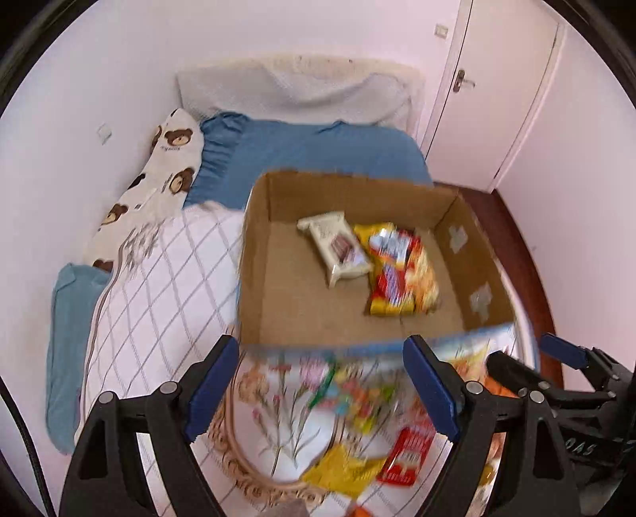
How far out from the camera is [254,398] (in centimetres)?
27.1

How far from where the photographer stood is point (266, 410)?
264 millimetres

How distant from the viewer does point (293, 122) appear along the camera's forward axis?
121.4 centimetres

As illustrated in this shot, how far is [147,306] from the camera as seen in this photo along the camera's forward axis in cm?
34.2

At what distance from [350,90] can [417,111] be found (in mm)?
411

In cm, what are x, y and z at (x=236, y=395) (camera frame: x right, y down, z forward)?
(-10.5, 16.1, 27.2)

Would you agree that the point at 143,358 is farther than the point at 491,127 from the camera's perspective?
No

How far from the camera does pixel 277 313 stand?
312 millimetres

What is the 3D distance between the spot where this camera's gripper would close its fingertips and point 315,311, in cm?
18.7

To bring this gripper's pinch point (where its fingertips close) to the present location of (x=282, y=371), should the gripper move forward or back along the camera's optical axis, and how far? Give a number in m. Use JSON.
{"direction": "forward", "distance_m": 0.159}

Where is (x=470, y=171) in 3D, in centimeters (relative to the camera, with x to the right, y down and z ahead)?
(119.6, -77.6, 155.7)

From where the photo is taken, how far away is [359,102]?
3.643 ft

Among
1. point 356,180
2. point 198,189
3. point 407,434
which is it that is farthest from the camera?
point 198,189

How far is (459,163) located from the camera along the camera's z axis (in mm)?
1508

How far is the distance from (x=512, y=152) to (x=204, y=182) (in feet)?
7.00

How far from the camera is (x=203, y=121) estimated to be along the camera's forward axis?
3.769ft

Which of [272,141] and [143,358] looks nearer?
[143,358]

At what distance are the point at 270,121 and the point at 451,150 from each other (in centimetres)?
124.7

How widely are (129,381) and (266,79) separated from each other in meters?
1.41

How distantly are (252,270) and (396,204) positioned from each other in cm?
24.4

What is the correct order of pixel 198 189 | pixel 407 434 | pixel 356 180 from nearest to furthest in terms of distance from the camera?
pixel 407 434, pixel 356 180, pixel 198 189

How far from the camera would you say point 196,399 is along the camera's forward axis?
0.07 meters

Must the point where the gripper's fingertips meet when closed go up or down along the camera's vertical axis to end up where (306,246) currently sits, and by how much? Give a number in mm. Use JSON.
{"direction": "up", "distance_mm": 70}

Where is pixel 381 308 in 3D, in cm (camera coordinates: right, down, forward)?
(8.2, 5.0, 30.9)

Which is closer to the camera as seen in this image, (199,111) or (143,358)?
(143,358)

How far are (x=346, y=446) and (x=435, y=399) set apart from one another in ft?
0.77

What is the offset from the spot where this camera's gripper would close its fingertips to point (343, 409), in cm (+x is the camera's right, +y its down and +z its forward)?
(3.0, 13.5, 13.2)
